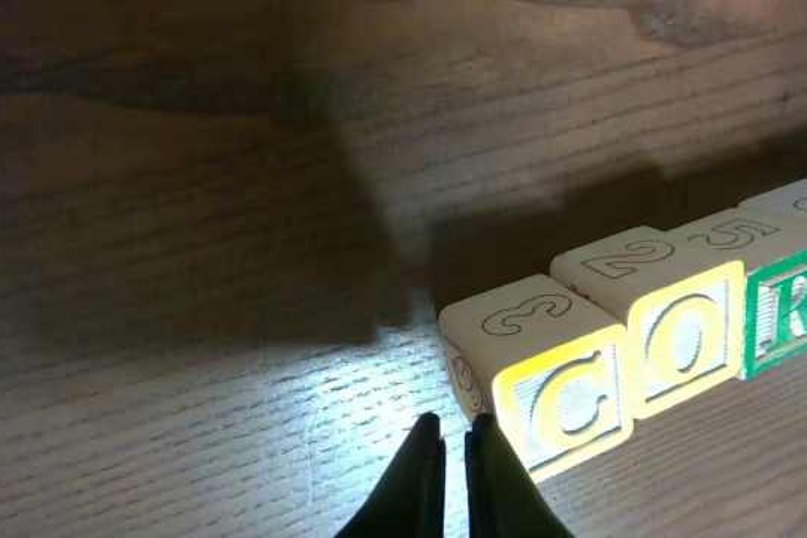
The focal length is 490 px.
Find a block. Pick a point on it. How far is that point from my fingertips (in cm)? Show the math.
Where the fingertips would meet: pixel (446, 441), depth: about 9.5 cm
Block: pixel (540, 345), depth: about 9.1 cm
Forward = object depth - fingertip depth = 9.1 - 9.5 = -0.4 cm
Right of the fingertips: about 1.7 cm
Down from the fingertips: about -1.9 cm
Distance = sqrt(forward^2 + right^2 + down^2) = sqrt((-0.4)^2 + 1.7^2 + (-1.9)^2) = 2.6 cm
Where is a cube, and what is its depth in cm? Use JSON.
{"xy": [788, 251], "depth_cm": 10.6}
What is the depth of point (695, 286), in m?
0.097
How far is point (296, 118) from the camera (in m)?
0.090
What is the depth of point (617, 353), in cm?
9.4
